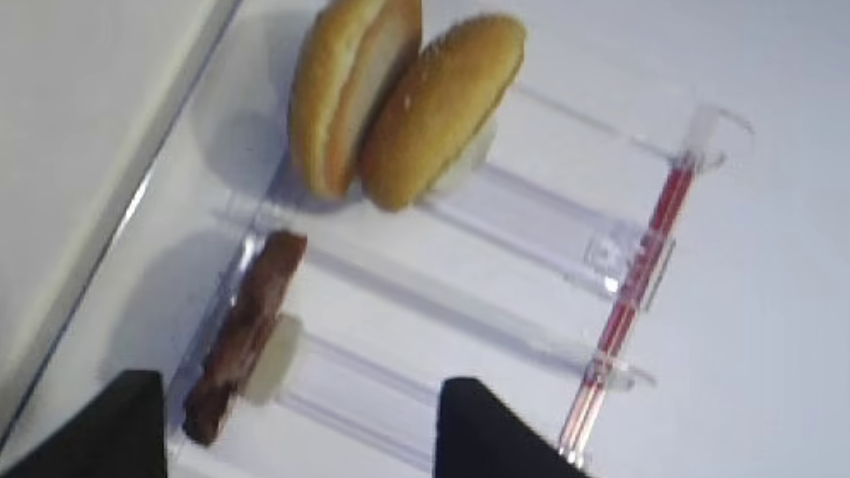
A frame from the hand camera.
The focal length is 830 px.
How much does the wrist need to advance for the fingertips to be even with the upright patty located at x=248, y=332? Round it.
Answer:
15 cm
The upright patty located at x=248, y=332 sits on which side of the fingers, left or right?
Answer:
Left
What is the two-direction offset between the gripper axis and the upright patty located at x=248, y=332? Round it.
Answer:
2 cm left, then 6 cm down
